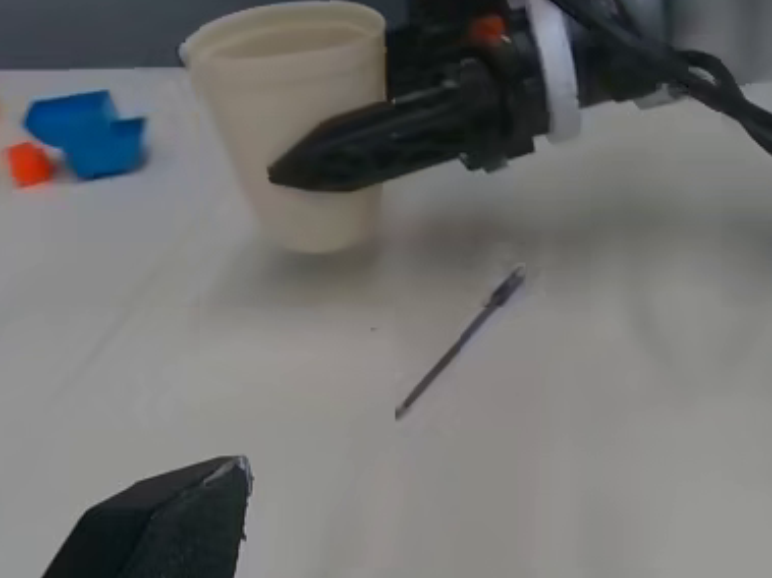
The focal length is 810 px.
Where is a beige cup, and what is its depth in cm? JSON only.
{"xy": [278, 70], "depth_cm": 27.1}
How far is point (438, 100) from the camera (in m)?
0.277
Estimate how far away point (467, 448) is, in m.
0.290
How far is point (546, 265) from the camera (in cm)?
37.0
